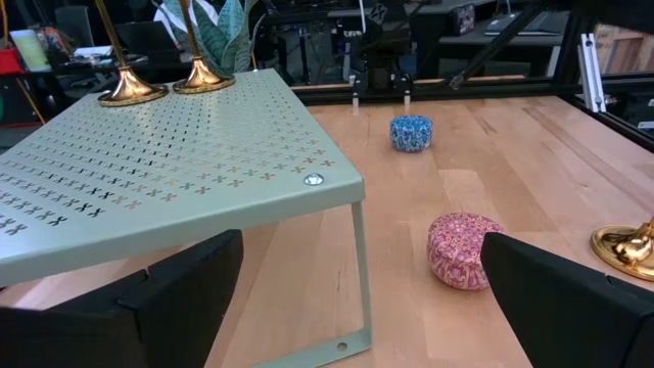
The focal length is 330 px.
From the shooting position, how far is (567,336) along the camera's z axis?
71mm

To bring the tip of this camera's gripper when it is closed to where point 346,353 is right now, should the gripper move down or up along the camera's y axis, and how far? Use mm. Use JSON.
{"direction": "down", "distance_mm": 97}

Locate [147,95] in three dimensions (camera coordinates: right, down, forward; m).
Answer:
(-0.184, -0.093, 0.332)

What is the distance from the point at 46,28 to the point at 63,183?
2139 mm

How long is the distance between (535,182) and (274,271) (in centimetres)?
33.3

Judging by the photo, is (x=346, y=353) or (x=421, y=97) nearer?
(x=346, y=353)

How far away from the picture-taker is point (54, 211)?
0.520 feet

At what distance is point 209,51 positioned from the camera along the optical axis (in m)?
0.529

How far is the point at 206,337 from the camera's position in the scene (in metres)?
0.085

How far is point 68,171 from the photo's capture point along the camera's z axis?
198 millimetres

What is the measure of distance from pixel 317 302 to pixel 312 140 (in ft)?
0.463

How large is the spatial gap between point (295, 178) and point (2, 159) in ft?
0.707

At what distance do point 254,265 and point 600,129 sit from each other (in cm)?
57.9

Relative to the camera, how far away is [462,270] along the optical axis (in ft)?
0.836

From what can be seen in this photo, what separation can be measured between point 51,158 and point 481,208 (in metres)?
0.389

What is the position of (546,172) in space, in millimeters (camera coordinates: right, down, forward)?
(280, -20, 425)

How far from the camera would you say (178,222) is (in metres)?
0.144

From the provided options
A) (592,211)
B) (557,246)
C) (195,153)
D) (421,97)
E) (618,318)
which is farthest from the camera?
(421,97)

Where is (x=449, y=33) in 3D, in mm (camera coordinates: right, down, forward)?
(375, -486, 1035)

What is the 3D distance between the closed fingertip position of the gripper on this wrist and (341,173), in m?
0.064

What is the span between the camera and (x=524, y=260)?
0.084 m

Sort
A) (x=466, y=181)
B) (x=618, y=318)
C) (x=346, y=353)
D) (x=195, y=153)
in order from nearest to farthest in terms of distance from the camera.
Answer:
(x=618, y=318) < (x=195, y=153) < (x=346, y=353) < (x=466, y=181)

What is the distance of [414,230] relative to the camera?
0.345m

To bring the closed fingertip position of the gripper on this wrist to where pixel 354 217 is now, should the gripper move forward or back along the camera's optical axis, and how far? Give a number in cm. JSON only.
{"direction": "forward", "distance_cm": 6.7}

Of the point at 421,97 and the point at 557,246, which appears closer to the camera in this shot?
the point at 557,246

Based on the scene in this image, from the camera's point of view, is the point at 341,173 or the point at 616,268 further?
the point at 616,268

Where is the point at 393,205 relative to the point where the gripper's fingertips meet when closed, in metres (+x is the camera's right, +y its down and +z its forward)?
(0.065, 0.003, 0.278)
